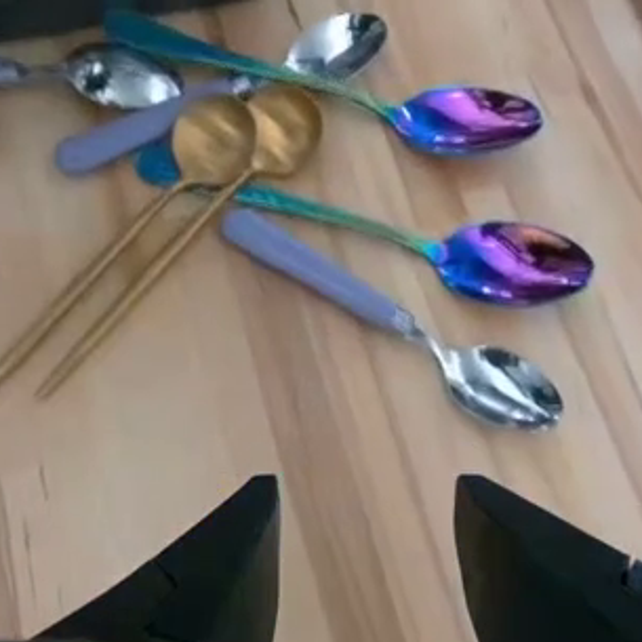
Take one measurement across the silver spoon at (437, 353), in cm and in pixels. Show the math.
Actual size ~ 16.0 cm
Endpoints: (234, 244), (558, 419)
Size in the image = sqrt((558 - 234)**2 + (419 - 244)**2) = 368 px
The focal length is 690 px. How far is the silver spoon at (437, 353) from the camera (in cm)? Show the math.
Depth = focal length * actual size / size in the image = 690 * 16.0 / 368 = 30.0 cm
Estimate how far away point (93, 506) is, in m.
0.27
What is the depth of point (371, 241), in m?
0.32
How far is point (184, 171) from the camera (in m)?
0.30
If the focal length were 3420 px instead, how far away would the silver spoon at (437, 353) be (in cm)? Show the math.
Depth = focal length * actual size / size in the image = 3420 * 16.0 / 368 = 148.7 cm
